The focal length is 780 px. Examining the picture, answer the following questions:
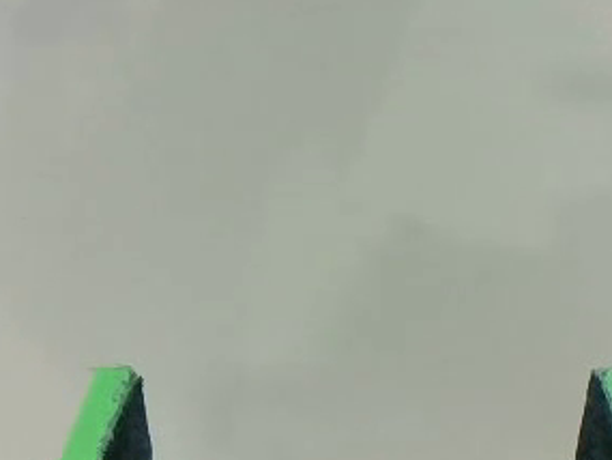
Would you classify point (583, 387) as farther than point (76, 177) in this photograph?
Yes

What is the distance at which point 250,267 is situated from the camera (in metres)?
0.323

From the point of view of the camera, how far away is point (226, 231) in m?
0.318

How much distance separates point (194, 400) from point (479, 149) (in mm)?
165

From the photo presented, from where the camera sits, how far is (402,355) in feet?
1.110

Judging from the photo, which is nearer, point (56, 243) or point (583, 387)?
point (56, 243)

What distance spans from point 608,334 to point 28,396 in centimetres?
26.9

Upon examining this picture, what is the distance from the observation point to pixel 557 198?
324 mm

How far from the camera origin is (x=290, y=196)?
0.316 m

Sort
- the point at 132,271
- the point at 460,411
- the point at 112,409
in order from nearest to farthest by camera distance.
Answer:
the point at 112,409 < the point at 132,271 < the point at 460,411

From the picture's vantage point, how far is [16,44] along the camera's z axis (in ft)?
0.958

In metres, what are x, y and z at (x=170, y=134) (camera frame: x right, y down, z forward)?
(-0.054, -0.038, 0.306)

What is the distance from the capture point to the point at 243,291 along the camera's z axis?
32.6 centimetres

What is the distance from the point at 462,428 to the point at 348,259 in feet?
0.333

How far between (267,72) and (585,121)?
0.137 m

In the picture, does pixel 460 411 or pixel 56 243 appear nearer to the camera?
pixel 56 243

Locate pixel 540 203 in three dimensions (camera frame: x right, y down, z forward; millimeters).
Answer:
(101, -11, 324)

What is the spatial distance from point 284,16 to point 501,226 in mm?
128

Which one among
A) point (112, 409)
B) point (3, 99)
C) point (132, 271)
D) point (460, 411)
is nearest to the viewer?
point (112, 409)

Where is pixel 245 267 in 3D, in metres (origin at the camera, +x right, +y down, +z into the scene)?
(-0.025, 0.016, 0.323)

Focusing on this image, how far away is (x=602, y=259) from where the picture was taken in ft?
1.092

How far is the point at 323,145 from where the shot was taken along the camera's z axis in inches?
12.24

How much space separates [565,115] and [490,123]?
34 millimetres
